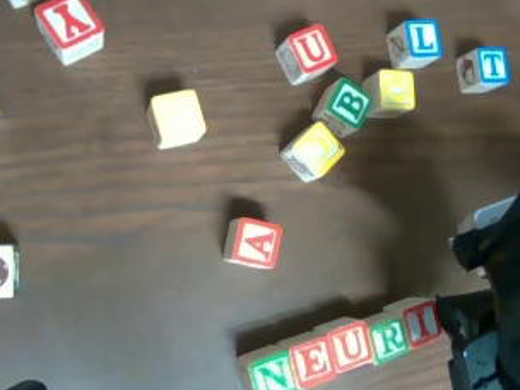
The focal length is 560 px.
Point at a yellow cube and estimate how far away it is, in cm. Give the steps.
Location: (175, 117)
Endpoints: (170, 92), (182, 144)
Span in the image = √((182 − 170)² + (144 − 92)²) = 53 px
True span ≈ 3.4 cm
Distance = focal length × true span / span in the image = 560 × 3.4 / 53 = 35.9 cm
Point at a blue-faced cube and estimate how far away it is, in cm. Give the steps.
Location: (483, 65)
Endpoints: (457, 74), (511, 65)
Span in the image = √((511 − 457)² + (74 − 65)²) = 55 px
True span ≈ 4.5 cm
Distance = focal length × true span / span in the image = 560 × 4.5 / 55 = 45.8 cm
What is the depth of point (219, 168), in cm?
40.3
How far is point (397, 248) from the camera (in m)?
0.45
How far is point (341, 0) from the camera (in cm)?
45.0
